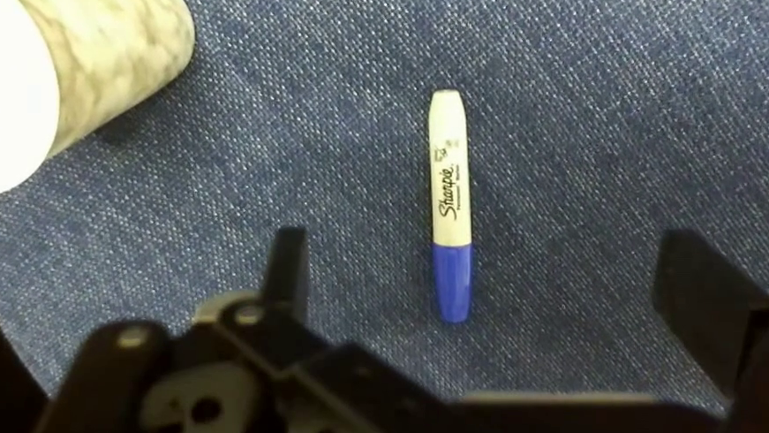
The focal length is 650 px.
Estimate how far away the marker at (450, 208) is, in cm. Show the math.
Real size ~ 13.6 cm
Edge pixels: (446, 90), (454, 321)
Size in pixels = sqrt((454 - 446)**2 + (321 - 90)**2) = 231 px
Distance from the camera = focal length * real size / size in pixels = 650 * 13.6 / 231 = 38.3 cm
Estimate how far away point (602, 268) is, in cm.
36.7
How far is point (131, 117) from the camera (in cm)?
39.0
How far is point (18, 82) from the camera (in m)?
0.231
